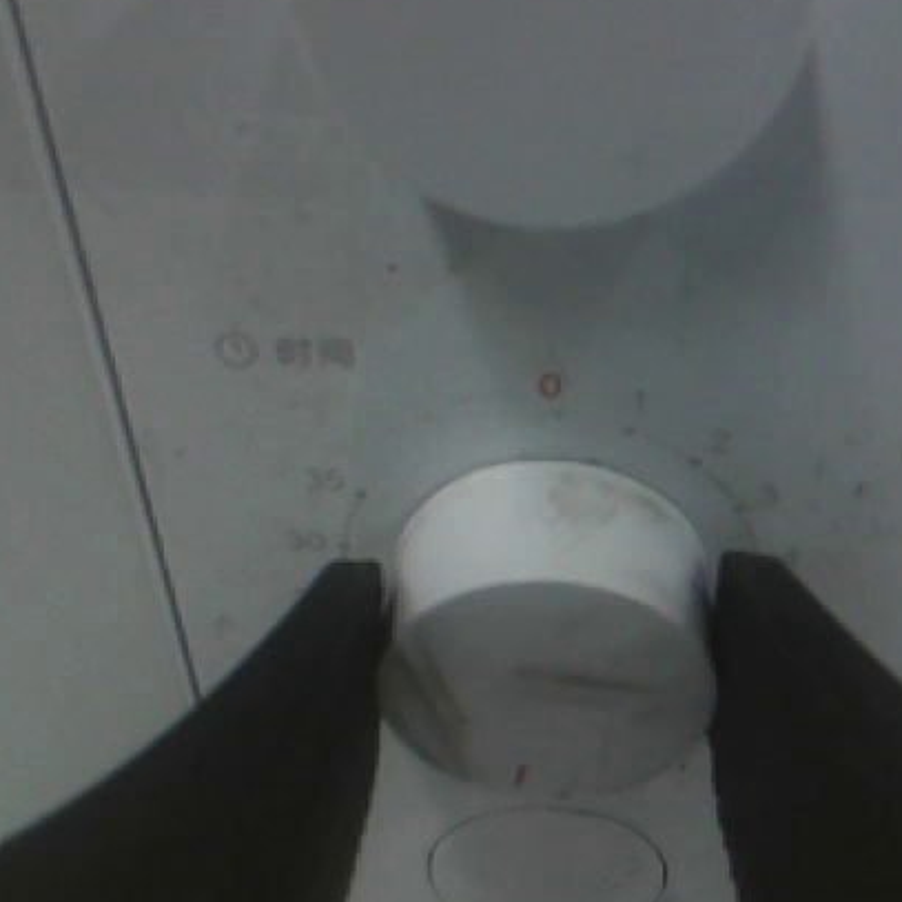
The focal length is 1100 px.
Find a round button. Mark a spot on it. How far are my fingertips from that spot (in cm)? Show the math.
Where the fingertips would meet: pixel (543, 635), depth ≈ 12.0 cm
Round button: pixel (548, 878), depth ≈ 16.6 cm
Forward = object depth - fingertip depth = 16.6 - 12.0 = 4.6 cm
Right of the fingertips ≈ 0.1 cm
Down from the fingertips ≈ 4.8 cm
Straight-line distance = sqrt(forward^2 + right^2 + down^2) = sqrt(4.6^2 + 0.1^2 + 4.8^2) = 6.6 cm
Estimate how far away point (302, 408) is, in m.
0.12
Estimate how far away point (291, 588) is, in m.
0.13
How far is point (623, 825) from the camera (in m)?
0.16
